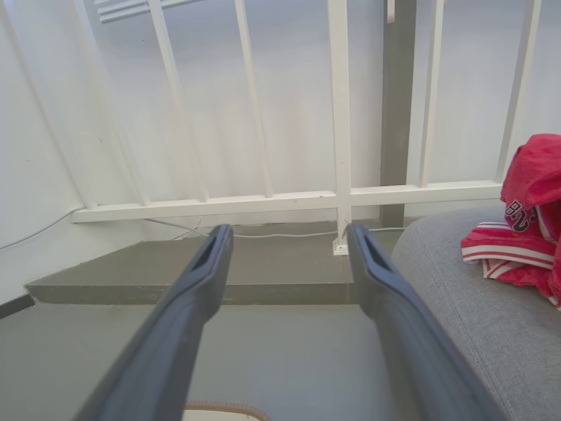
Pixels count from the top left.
- camera-to-pixel (x=54, y=246) distance (cm): 91.1
- the seat near (x=495, y=327) range from camera (cm): 27.5
- pixel (x=89, y=175) depth from viewpoint (cm): 90.9
- 3D dist pixel (x=272, y=133) to the seat near (x=495, y=327) (cm): 83.2
- lens-to-pixel (x=303, y=280) distance (cm): 75.5
- depth of pixel (x=169, y=227) (cm): 107.1
